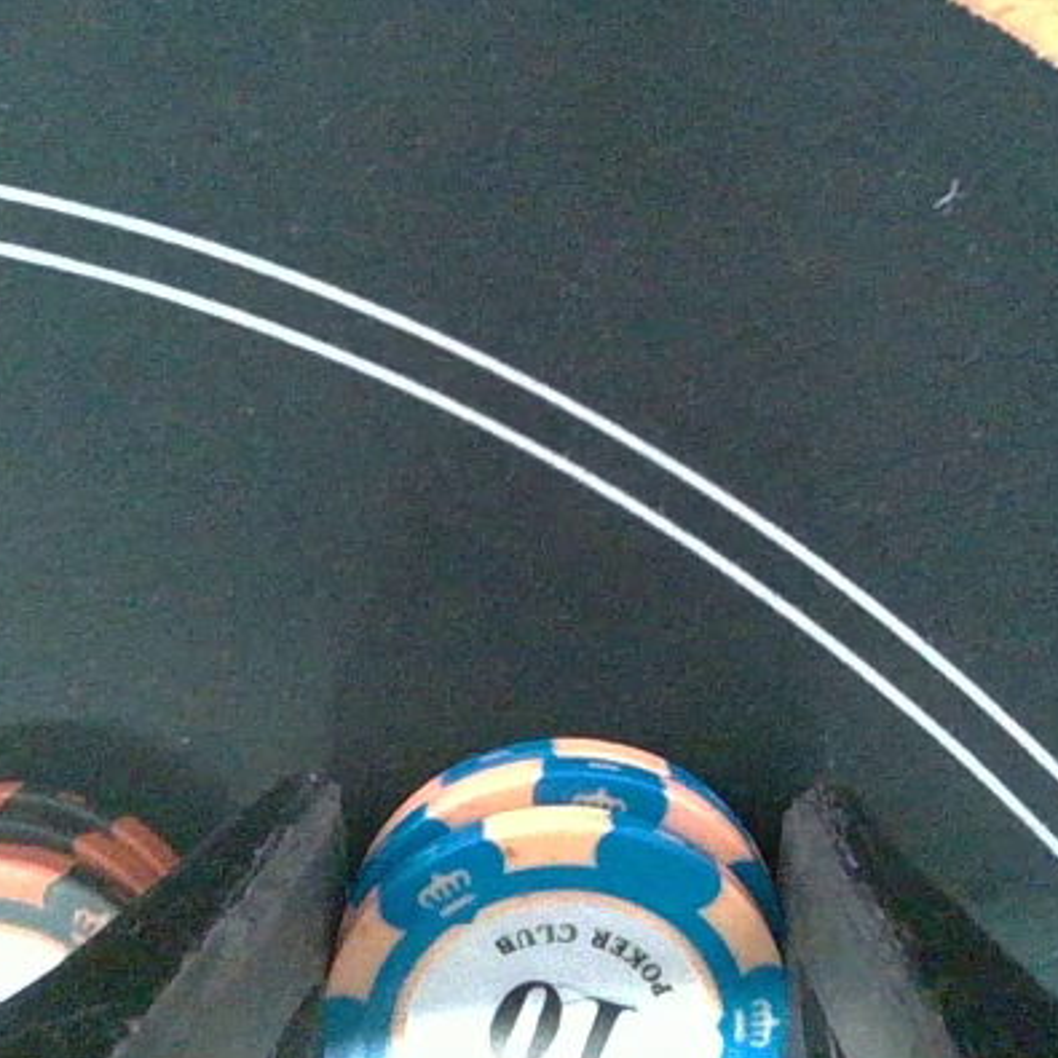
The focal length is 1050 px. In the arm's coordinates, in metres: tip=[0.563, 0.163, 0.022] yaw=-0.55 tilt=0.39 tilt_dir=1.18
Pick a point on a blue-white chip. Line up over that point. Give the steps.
Blue-white chip: at (561, 957)
Going straight down, the gripper lands at: (569, 838)
Error right in the image ≈ 0.000 m
Error up in the image ≈ -0.006 m
Image right, in the arm's axes = (cos(yaw), sin(yaw)) = (cos(-0.55), sin(-0.55)) = (0.853, -0.523)
Image up, in the arm's axes = (-sin(yaw), cos(yaw)) = (0.523, 0.853)
Move = error right · image right + error up · image up = 0.000 · (0.853, -0.523) + (-0.006) · (0.523, 0.853) = (-0.003, -0.005) m
Goal = tip + move = (0.563, 0.163) + (-0.003, -0.005) = (0.560, 0.158) m
Distance to move = √((-0.003)² + (-0.005)²) = 0.006 m
Lined up already (within 0.02 m)? 0.006 < 0.02, so yes
